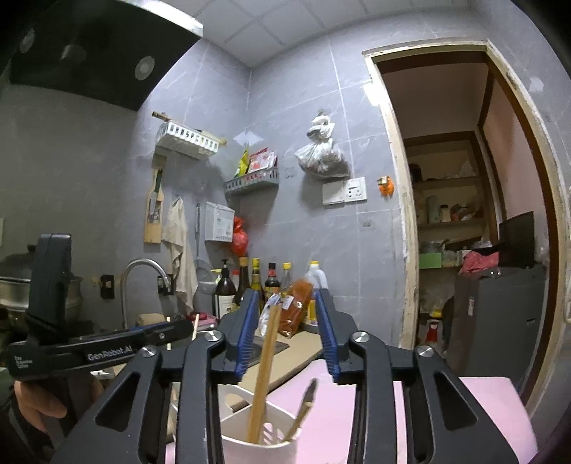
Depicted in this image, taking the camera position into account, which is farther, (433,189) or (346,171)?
(433,189)

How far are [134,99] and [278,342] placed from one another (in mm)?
993

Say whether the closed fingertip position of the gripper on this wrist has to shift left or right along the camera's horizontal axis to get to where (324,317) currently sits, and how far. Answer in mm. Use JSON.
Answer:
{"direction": "right", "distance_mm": 20}

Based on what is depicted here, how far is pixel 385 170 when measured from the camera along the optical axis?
2.298ft

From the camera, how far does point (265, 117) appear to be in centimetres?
105.8

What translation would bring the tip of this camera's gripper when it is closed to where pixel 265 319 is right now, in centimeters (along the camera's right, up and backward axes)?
(-6.1, -23.7, -57.8)

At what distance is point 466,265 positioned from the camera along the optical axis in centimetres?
122.7

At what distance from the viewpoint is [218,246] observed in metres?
0.96

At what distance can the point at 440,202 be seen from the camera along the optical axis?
1.60 metres

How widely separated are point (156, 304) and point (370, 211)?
2.804 ft

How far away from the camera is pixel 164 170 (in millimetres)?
752

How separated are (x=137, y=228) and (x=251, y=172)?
51.9 centimetres

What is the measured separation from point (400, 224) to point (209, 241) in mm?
764

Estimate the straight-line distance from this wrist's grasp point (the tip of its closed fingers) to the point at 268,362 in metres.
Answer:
0.10

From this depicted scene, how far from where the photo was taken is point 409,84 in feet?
4.14

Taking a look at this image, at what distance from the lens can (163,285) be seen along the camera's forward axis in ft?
2.29

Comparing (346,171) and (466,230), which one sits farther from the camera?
(466,230)

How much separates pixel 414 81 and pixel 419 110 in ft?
1.37

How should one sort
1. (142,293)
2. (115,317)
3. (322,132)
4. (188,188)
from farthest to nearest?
(188,188) > (322,132) > (142,293) > (115,317)

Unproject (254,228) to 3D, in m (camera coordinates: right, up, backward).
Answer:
(-0.134, 0.045, -1.026)

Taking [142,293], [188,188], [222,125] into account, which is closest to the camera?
[142,293]

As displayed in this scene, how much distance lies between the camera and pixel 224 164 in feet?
3.35

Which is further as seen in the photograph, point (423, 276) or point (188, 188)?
point (423, 276)

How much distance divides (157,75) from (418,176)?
2.05 m

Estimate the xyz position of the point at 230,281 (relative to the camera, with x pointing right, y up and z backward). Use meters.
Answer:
(-0.210, -0.169, -0.841)

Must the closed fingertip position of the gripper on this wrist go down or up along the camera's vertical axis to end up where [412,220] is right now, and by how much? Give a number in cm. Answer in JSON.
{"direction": "up", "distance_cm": 9.6}

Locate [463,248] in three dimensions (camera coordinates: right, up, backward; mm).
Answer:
(1525, -88, -1389)
